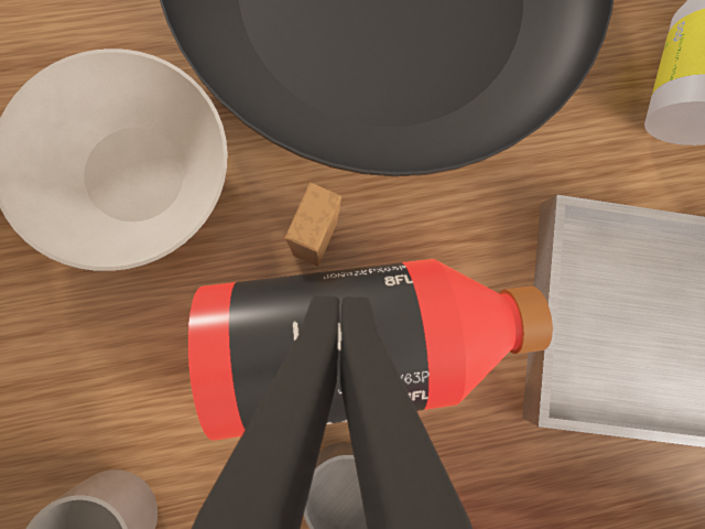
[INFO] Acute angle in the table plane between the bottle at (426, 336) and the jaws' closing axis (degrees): 9
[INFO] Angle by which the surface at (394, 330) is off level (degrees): 7
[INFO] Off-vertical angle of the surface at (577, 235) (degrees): 90
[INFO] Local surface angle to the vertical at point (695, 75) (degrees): 45
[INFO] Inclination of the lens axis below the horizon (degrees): 83
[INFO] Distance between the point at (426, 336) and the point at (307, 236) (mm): 61
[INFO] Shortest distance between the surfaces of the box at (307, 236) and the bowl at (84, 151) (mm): 40
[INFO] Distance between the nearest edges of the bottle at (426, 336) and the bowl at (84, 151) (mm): 23
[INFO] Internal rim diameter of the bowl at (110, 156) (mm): 103
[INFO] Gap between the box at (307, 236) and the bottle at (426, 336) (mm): 6
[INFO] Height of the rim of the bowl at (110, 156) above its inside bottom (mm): 26
